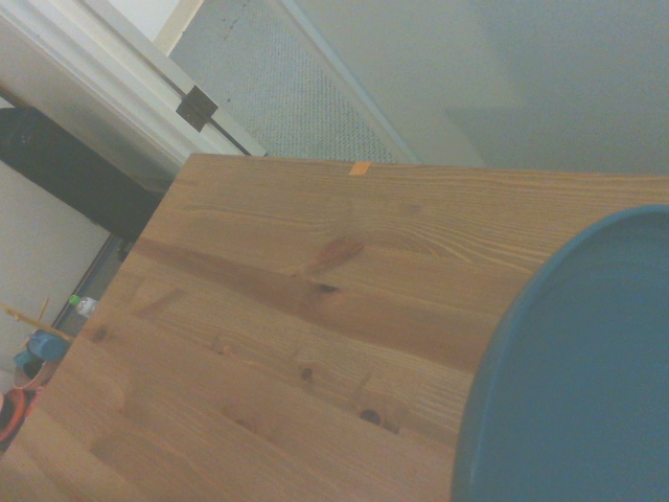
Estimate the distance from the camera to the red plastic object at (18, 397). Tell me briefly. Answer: The depth is 202.7 cm.
